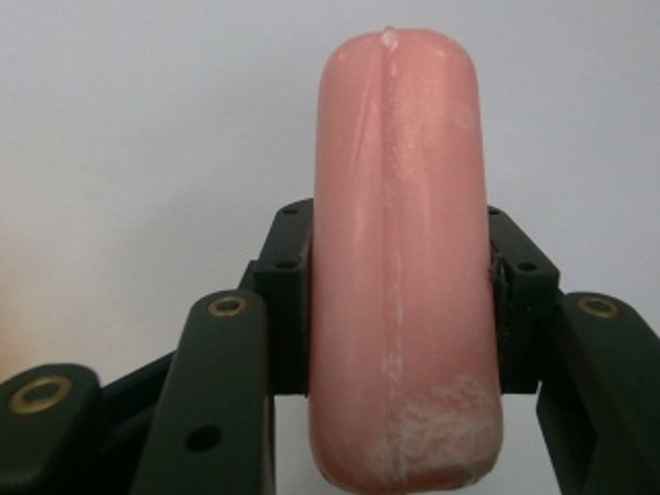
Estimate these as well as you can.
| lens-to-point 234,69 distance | 0.213 metres. |
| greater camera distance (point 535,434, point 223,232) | Point 223,232. |
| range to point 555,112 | 0.200 metres. |
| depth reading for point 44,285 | 0.183 metres. |
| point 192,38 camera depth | 0.219 metres. |
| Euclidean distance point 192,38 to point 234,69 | 0.028 metres. |
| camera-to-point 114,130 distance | 0.204 metres. |
